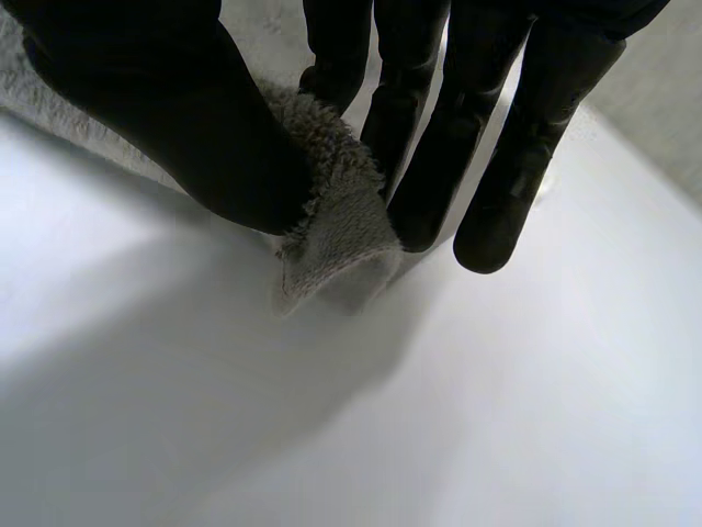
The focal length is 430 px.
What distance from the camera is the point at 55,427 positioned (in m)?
0.110

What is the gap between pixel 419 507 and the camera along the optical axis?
14.2 centimetres

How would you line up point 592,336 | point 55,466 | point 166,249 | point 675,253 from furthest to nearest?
point 675,253
point 592,336
point 166,249
point 55,466

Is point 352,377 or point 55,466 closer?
point 55,466

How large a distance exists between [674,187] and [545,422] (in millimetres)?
506

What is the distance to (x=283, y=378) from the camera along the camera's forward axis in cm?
14.3

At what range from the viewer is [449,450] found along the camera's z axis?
0.160 metres

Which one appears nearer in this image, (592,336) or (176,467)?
(176,467)

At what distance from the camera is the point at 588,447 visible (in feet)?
0.639

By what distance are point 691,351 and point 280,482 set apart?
307 mm

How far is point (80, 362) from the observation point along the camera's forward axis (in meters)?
0.119

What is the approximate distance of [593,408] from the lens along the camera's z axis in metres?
0.211

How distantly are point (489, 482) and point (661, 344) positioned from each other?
0.636 ft

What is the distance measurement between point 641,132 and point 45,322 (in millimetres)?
651

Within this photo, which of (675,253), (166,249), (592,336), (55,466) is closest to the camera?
(55,466)

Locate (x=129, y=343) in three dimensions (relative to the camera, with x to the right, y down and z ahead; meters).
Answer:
(-0.064, 0.025, 0.127)

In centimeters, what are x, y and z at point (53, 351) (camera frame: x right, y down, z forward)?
(-8.1, 2.5, 11.7)

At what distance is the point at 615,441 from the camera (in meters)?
0.206

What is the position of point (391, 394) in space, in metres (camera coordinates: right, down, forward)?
(0.016, 0.050, 0.160)

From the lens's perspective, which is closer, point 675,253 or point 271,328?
point 271,328

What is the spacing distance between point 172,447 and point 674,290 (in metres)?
0.376

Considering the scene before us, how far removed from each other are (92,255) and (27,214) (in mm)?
23

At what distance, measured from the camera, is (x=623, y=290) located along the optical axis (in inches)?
11.54
